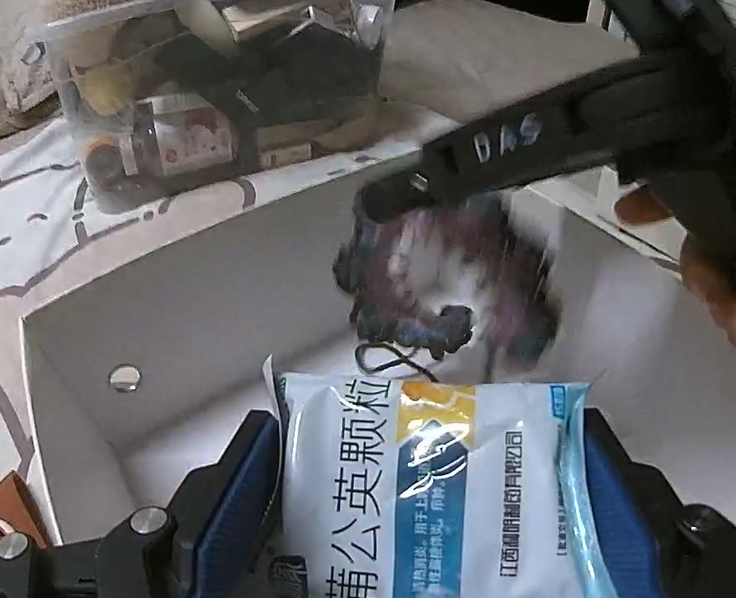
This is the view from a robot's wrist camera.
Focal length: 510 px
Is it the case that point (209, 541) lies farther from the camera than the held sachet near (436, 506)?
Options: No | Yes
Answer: No
